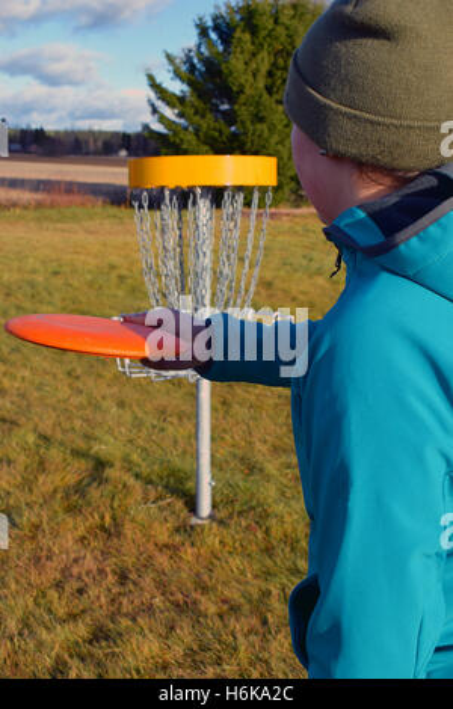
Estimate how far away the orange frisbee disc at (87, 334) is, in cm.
145.9
